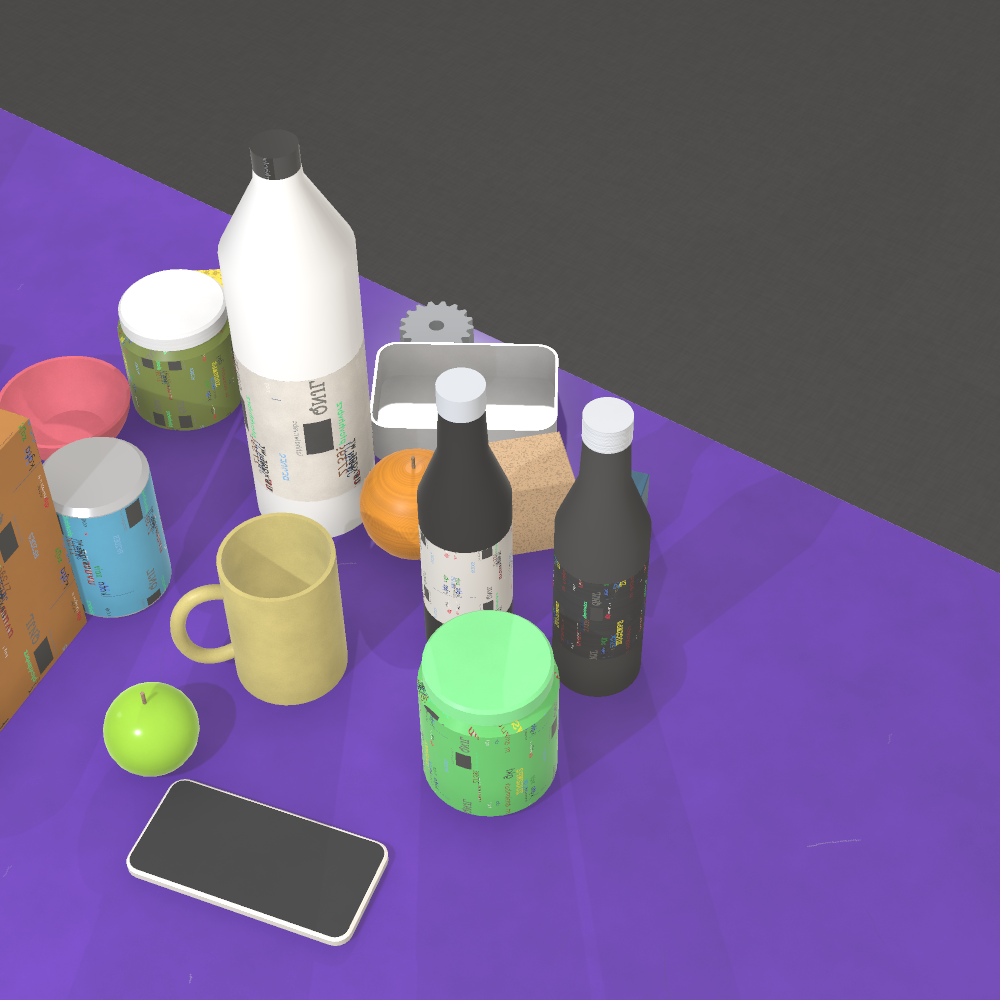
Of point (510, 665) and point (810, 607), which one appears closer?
point (510, 665)

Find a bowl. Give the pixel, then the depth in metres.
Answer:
(68, 400), 1.359 metres

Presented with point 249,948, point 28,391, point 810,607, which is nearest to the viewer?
point 249,948

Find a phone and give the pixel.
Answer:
[259, 861]

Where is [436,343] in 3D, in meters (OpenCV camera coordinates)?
(-0.049, -0.120, 1.360)

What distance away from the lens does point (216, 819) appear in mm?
1101

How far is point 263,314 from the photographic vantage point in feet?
3.670

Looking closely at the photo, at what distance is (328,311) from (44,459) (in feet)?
0.985

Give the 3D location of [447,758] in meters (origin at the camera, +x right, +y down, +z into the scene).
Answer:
(-0.032, 0.156, 1.071)

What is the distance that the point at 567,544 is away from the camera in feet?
3.538

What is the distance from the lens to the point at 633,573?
1091 millimetres

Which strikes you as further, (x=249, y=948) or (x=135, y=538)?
(x=135, y=538)

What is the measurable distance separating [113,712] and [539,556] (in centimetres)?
32.3

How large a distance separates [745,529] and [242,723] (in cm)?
38.5

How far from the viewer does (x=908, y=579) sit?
48.82 inches

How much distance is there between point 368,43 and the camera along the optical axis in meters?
2.832

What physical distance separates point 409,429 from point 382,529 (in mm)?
110

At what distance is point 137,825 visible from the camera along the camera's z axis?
1108 mm

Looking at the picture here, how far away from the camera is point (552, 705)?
1.059 m
